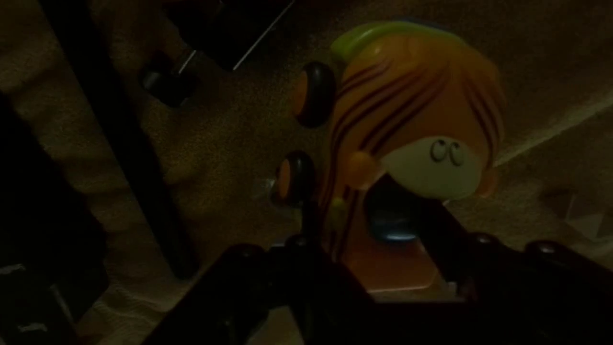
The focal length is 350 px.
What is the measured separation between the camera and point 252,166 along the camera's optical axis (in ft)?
0.918

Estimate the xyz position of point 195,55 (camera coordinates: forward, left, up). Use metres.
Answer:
(0.241, 0.078, 0.082)

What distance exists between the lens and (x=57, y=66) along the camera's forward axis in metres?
0.255

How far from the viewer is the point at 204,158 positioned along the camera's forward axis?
0.908 feet

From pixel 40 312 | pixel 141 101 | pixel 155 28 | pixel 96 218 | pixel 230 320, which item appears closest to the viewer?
pixel 230 320

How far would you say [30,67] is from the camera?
25.6 cm

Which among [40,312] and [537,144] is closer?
[537,144]

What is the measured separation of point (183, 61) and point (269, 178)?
0.105 meters

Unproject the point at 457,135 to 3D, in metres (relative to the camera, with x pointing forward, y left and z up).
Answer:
(0.141, -0.059, 0.016)

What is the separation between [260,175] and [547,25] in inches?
8.74

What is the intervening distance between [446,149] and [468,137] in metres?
0.012

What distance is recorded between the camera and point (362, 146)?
142 millimetres

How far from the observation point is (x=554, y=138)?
25.8cm

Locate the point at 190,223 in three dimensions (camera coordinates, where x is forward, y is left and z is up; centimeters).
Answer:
(30.9, 10.4, -4.3)

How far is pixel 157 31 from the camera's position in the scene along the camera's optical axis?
0.236 meters

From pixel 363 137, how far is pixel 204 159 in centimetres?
17.1

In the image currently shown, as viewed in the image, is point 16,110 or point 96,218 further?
point 96,218

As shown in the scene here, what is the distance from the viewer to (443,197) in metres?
0.144

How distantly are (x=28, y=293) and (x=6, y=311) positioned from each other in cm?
2.9

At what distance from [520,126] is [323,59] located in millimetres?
145

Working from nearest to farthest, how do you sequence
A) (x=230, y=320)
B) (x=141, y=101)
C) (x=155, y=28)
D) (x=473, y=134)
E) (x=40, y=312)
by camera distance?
(x=230, y=320), (x=473, y=134), (x=155, y=28), (x=141, y=101), (x=40, y=312)

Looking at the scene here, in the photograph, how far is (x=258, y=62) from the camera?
242mm

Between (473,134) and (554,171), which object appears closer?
(473,134)
